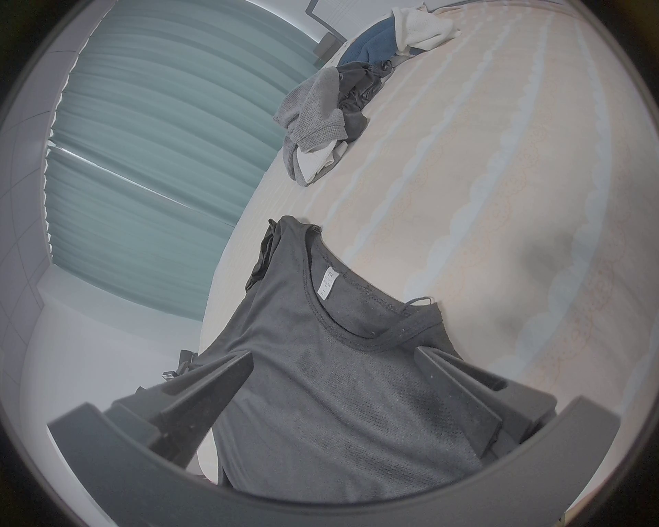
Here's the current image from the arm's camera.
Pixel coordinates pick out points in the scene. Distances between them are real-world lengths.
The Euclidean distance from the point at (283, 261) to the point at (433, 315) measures 224 mm.
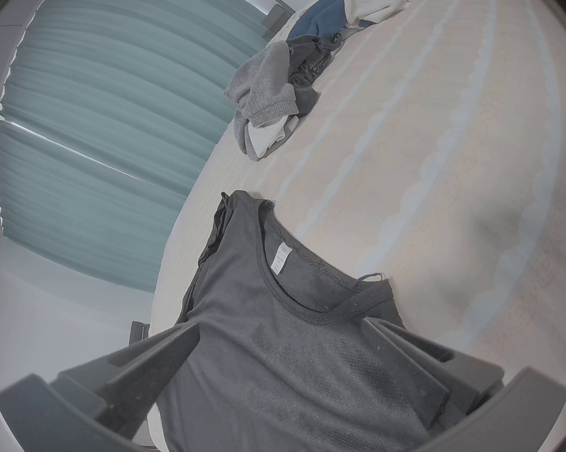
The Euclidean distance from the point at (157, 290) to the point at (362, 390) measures 1218 mm.
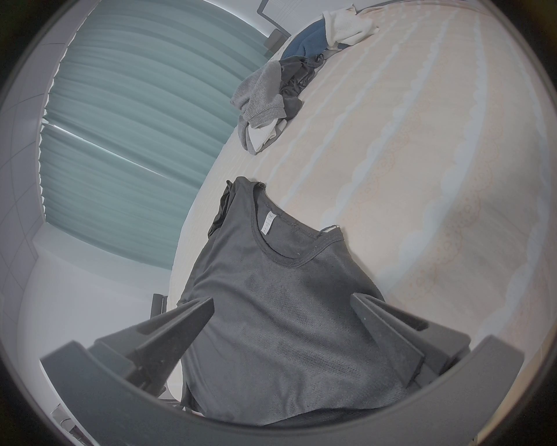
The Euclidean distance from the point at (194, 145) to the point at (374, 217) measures 1648 mm.
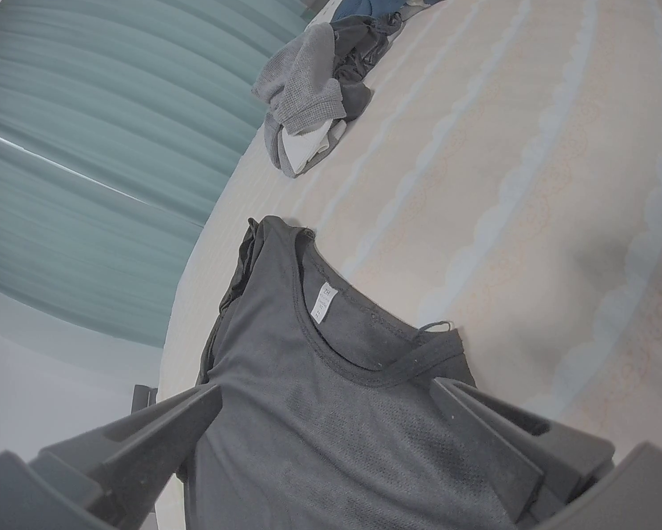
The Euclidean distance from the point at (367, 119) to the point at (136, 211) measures 1732 mm.
